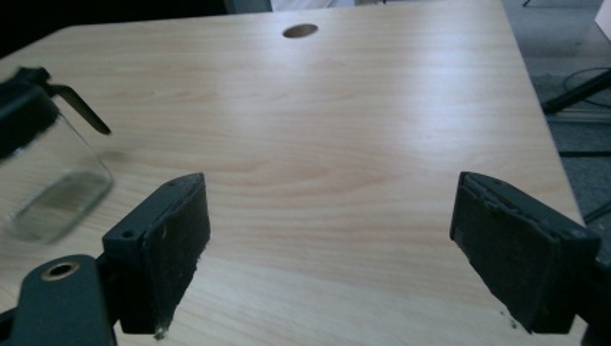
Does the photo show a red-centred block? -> nope
Find the jar and give the pixel. -> [51, 189]
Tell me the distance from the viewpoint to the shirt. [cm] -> not visible
The spot at pixel [101, 154] or the spot at pixel [412, 247]: which one is farther away from the camera? -> spot at pixel [101, 154]
camera to the spot at pixel [45, 198] distance pls
[cm] -> 25.5
